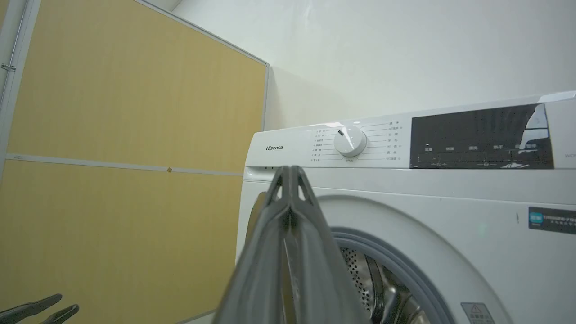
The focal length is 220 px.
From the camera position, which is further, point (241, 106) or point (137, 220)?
point (241, 106)

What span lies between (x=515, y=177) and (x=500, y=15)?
713 millimetres

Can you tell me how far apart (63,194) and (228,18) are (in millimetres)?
1569

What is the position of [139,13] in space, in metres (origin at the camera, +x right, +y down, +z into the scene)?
(-0.577, -0.573, 0.831)

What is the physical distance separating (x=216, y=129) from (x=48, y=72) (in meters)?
0.61

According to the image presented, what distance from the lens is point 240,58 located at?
1169mm

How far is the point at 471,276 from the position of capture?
10.88 inches

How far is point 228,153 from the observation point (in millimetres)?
1134

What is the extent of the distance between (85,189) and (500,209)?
1062mm

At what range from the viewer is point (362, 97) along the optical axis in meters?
0.91

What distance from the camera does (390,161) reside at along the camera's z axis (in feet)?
1.19

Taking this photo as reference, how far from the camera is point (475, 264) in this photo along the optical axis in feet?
0.88

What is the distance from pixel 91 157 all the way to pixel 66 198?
0.495 feet

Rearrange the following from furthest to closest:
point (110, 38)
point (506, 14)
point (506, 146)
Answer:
point (110, 38) → point (506, 14) → point (506, 146)

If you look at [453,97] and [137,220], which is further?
[137,220]

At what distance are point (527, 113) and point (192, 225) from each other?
1.11m

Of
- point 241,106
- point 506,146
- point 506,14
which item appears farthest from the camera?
point 241,106

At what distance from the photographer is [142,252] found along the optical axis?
2.828ft

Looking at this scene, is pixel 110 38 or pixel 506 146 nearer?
pixel 506 146

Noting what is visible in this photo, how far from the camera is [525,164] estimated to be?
0.831 ft

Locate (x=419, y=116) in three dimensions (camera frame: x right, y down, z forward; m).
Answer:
(0.206, -0.068, 0.339)

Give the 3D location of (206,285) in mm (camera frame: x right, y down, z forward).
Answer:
(-391, 609, 1063)

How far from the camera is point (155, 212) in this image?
895 millimetres
